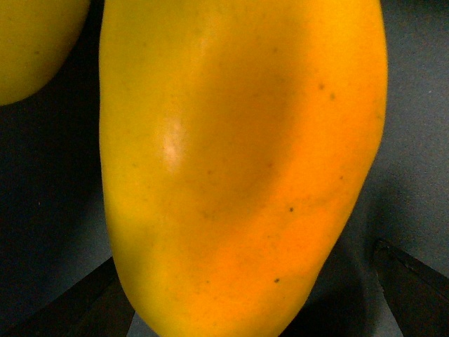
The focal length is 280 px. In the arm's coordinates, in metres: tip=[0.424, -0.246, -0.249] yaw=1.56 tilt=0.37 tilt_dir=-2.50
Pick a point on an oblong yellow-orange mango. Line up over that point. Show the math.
Oblong yellow-orange mango: at (238, 168)
Going straight down, the gripper lands at: (246, 234)
Offset right in the picture: about 0.005 m (measured in the arm's xy plane; from this camera angle, the point appears left of the landing spot)
Offset up in the picture: about 0.034 m
Picture right, in the arm's axes = (cos(yaw), sin(yaw)) = (cos(1.56), sin(1.56)) = (0.011, 1.000)
Picture up, in the arm's axes = (-sin(yaw), cos(yaw)) = (-1.000, 0.011)
Move = offset right * picture right + offset up * picture up = 0.005 * (0.011, 1.000) + 0.034 * (-1.000, 0.011) = (-0.034, 0.005) m
New position = tip + move = (0.424, -0.246) + (-0.034, 0.005) = (0.390, -0.241) m
Length of the move = sqrt((-0.034)^2 + 0.005^2) = 0.034 m
Already lined up (within 0.02 m)? 0.034 >= 0.02, so no
